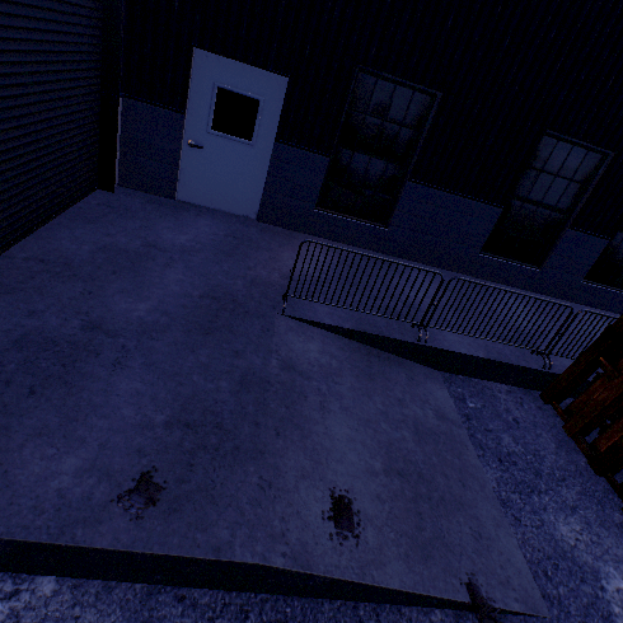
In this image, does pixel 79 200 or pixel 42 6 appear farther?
pixel 79 200

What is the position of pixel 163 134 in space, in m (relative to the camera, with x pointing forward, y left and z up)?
(6.79, 2.50, 3.01)

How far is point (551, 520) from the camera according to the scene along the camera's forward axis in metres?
4.19

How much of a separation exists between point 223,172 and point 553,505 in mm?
6818

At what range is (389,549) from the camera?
3219mm

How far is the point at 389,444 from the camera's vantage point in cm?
418

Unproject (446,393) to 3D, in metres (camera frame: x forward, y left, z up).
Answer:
(5.47, -1.82, -1.09)

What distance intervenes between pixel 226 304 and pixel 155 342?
1.14 m

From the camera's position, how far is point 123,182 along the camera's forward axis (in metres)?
7.20

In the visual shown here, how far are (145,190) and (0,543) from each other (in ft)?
20.0

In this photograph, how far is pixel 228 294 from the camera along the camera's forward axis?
5.29 metres

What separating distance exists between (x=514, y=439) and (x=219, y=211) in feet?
19.7

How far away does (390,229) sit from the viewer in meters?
7.85

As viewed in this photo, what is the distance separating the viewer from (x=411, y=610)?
3114 mm

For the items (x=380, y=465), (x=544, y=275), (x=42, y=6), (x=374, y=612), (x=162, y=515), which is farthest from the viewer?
(x=544, y=275)

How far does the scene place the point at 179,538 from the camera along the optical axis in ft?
8.91

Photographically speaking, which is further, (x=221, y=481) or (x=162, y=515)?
(x=221, y=481)

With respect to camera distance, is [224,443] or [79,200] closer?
[224,443]

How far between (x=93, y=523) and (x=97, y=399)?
105 cm

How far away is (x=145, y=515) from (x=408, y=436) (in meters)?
2.69

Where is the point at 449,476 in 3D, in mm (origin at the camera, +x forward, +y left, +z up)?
(4186, -1405, -1664)

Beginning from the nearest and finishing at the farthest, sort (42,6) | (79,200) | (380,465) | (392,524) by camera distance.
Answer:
(392,524) → (380,465) → (42,6) → (79,200)

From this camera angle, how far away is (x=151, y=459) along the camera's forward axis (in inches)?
123
